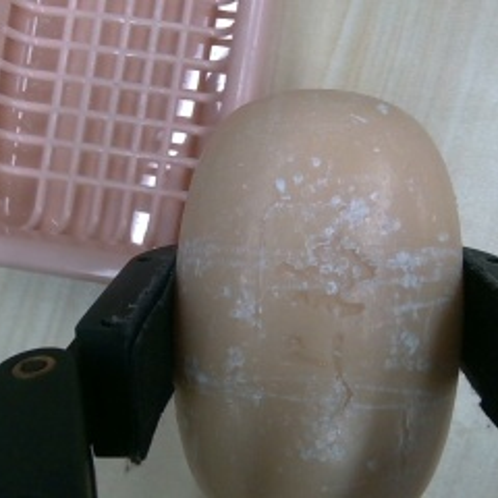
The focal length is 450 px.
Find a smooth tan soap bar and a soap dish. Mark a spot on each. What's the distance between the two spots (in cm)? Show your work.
Smooth tan soap bar: pixel (318, 266), depth ≈ 7.4 cm
Soap dish: pixel (19, 191), depth ≈ 13.1 cm
Gap in the image plane ≈ 8.4 cm
Depth gap = 13.1 - 7.4 = 5.7 cm
Distance = sqrt(gap in the image plane^2 + depth gap^2) = sqrt(8.4^2 + 5.7^2) = 10.2 cm
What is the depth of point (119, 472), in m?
0.148
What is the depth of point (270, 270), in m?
0.075
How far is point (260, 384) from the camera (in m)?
0.075
